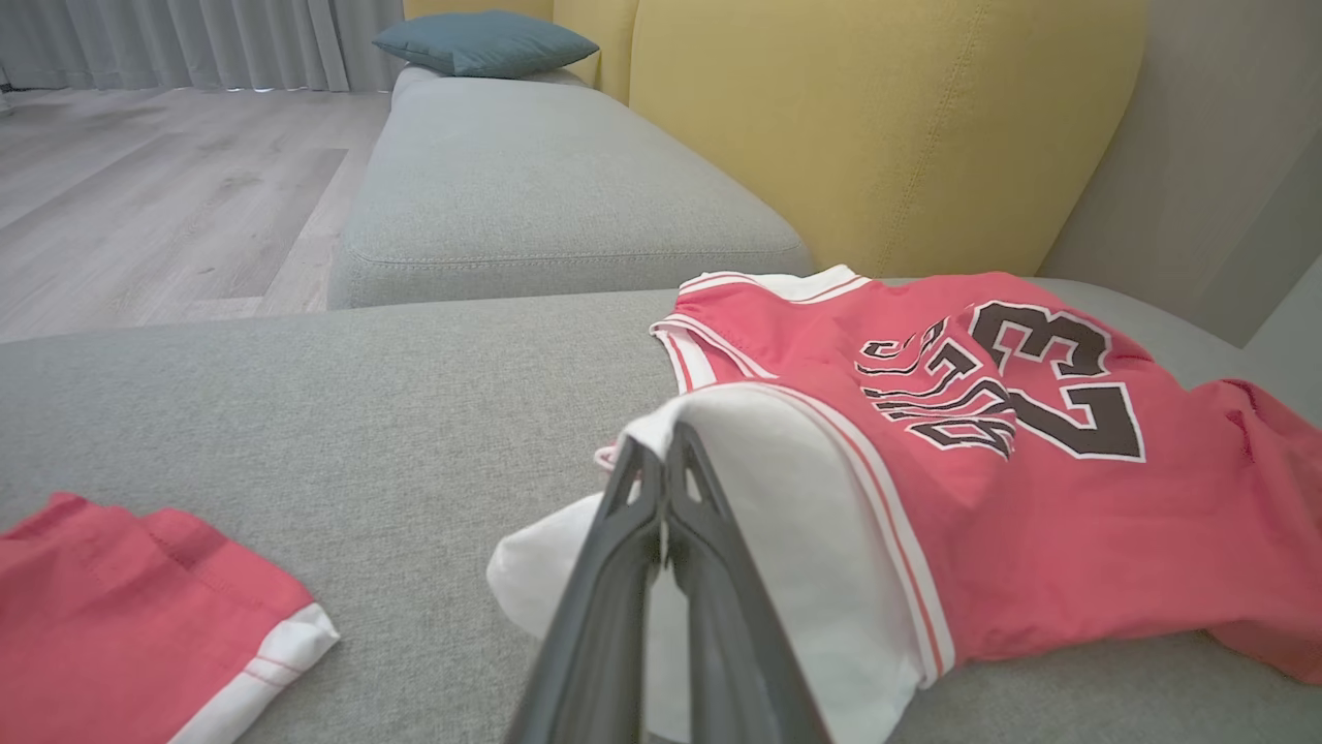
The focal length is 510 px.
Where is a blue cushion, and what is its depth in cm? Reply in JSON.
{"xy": [475, 44], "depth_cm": 131.4}
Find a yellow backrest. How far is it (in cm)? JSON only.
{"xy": [911, 117], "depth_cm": 53.7}
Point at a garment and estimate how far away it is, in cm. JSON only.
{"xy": [162, 628], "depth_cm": 14.9}
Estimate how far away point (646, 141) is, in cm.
88.3
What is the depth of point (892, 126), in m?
0.556
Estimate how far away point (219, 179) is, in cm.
154.1
